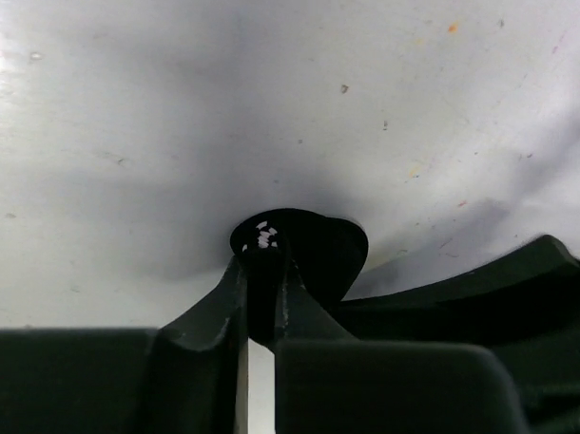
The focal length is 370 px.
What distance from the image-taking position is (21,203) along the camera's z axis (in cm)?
10.8

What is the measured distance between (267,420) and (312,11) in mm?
105

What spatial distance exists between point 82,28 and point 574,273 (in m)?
0.197

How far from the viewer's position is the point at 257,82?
11.4cm

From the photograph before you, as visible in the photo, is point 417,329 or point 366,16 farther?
point 417,329

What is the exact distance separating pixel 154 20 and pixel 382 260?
5.98 inches

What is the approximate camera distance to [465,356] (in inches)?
1.28

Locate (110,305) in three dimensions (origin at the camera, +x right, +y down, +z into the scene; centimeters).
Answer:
(-7.1, 3.5, 14.4)

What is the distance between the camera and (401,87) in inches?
5.35

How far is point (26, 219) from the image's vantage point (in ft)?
0.365

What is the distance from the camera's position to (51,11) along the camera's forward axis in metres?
0.085

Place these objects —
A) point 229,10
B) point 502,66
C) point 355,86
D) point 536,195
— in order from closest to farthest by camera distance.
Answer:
point 229,10
point 355,86
point 502,66
point 536,195

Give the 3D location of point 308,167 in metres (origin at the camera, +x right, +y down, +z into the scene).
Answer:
(0.007, -0.019, 0.141)

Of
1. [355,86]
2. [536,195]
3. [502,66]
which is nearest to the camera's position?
[355,86]

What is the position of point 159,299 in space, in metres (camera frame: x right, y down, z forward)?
(-0.054, 0.034, 0.152)

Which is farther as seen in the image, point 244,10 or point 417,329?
point 417,329

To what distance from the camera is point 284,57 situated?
113mm

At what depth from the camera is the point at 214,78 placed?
108 mm

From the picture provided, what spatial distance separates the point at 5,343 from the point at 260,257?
10.4 cm

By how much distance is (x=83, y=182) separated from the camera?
4.39 inches

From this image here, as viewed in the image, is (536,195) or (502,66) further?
(536,195)

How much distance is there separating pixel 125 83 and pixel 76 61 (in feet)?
0.040

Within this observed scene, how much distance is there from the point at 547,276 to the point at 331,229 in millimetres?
95
